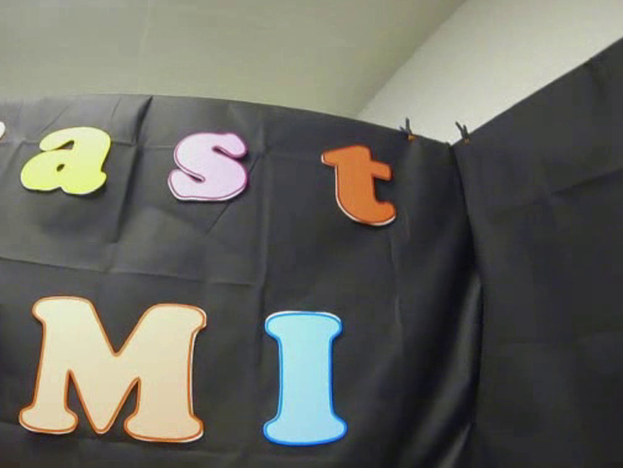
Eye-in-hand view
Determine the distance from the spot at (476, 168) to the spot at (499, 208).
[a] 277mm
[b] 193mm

b

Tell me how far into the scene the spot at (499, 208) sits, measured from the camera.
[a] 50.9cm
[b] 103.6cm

b

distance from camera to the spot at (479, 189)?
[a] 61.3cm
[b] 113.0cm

b

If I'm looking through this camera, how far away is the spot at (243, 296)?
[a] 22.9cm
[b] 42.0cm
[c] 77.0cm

c

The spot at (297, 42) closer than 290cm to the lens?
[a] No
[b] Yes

b

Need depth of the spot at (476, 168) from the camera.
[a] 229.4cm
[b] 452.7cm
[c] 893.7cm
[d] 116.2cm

d

